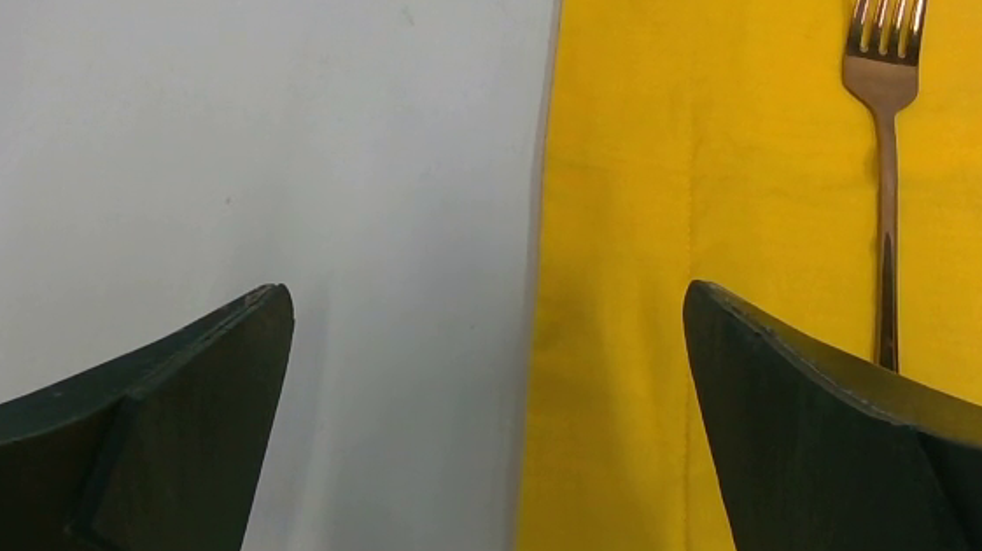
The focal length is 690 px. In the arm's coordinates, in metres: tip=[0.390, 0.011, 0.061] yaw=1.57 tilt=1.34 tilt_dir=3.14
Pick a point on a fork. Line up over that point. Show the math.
Fork: pixel (881, 51)
Where the gripper would land: (486, 356)
Error right in the picture ~ 0.130 m
Error up in the picture ~ 0.099 m
Picture right, in the arm's axes = (cos(yaw), sin(yaw)) = (cos(1.57), sin(1.57)) = (0.001, 1.000)
Picture up, in the arm's axes = (-sin(yaw), cos(yaw)) = (-1.000, 0.001)
Move = error right * picture right + error up * picture up = 0.130 * (0.001, 1.000) + 0.099 * (-1.000, 0.001) = (-0.099, 0.130) m
Target = tip + move = (0.390, 0.011) + (-0.099, 0.130) = (0.291, 0.141) m
Length of the move = sqrt((-0.099)**2 + 0.130**2) = 0.163 m
Lined up to begin with (within 0.02 m)? 0.163 >= 0.02, so no
